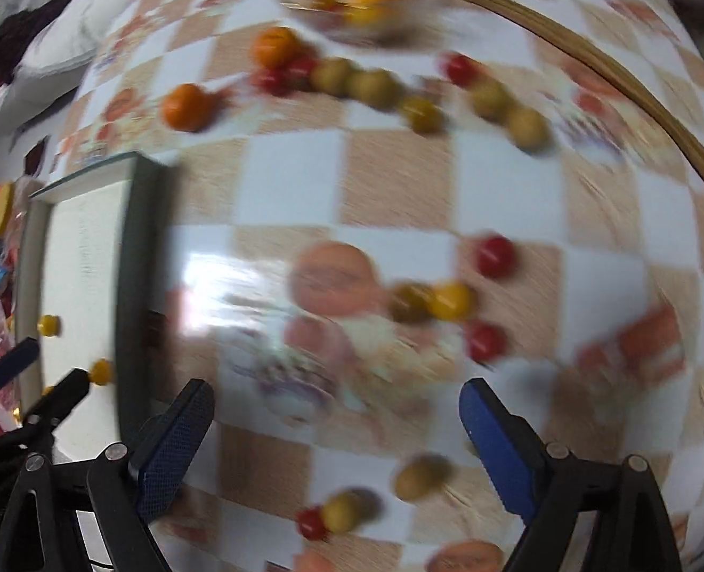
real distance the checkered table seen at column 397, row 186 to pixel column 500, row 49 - 139 mm
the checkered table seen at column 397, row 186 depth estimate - 177 mm
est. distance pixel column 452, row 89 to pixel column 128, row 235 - 232 mm
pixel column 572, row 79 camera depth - 158 mm
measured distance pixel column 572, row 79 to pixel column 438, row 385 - 228 mm
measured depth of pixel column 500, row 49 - 170 mm
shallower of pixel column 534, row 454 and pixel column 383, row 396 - pixel column 534, row 454
